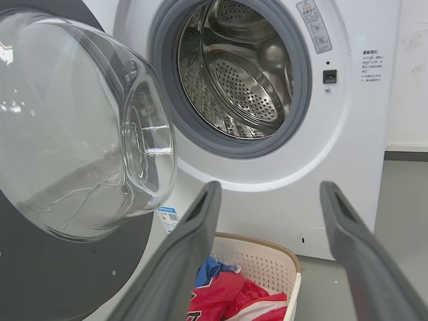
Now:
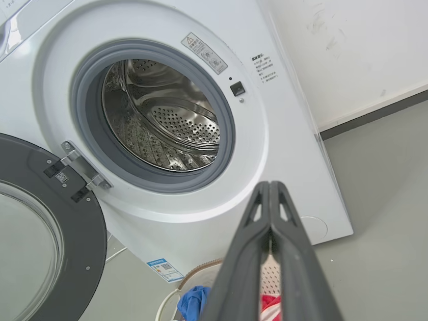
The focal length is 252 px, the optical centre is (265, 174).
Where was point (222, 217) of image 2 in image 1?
[251, 195]
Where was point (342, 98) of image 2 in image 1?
[404, 126]
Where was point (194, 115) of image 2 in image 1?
[254, 83]
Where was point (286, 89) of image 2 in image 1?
[381, 97]
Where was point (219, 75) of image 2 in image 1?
[317, 55]
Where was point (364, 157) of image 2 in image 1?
[402, 193]
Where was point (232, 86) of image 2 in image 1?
[325, 72]
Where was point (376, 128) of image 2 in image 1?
[424, 169]
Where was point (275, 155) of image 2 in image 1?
[334, 158]
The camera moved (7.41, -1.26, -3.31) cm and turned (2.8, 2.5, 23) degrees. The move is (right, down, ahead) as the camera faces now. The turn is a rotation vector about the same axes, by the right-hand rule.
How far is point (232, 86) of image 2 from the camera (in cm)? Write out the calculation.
Match in image 1: (325, 72)
Lens distortion: small
Corrected for the turn = (325, 72) rotated by (-2.8, -2.5, -23) degrees = (272, 74)
Shift in x = 272 - 232 = 40 px
Pixels from centre = 272 - 265 = 7 px
Depth = (focal length · move right - pixels from centre · move ahead) / shift = (252 · 7.41 - 7 · (-3.31)) / 40 = (1867.32 - (-23.17)) / 40 = 1890.49 / 40 = 47.3 cm
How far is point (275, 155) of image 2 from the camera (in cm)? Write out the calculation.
Match in image 1: (334, 158)
Lens distortion: small
Corrected for the turn = (334, 158) rotated by (-2.8, -2.5, -23) degrees = (313, 147)
Shift in x = 313 - 275 = 38 px
Pixels from centre = 313 - 265 = 48 px
Depth = (focal length · move right - pixels from centre · move ahead) / shift = (252 · 7.41 - 48 · (-3.31)) / 38 = (1867.32 - (-158.88)) / 38 = 2026.2 / 38 = 53.3 cm
